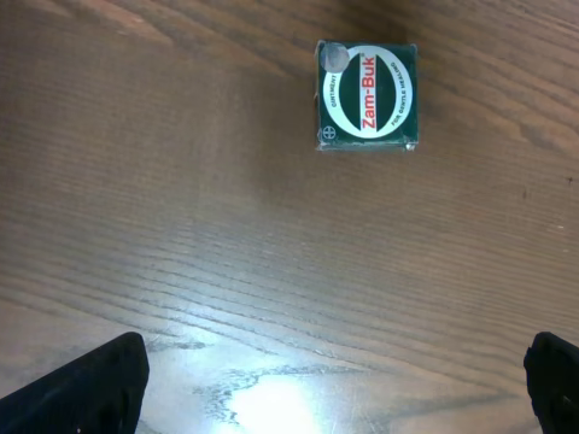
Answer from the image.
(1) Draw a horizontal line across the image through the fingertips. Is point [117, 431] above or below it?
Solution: Below.
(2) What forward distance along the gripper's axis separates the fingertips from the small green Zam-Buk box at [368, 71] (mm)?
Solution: 183mm.
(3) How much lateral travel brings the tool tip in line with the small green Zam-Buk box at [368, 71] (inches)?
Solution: Right: 0.8in.
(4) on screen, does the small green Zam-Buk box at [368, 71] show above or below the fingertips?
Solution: Above.
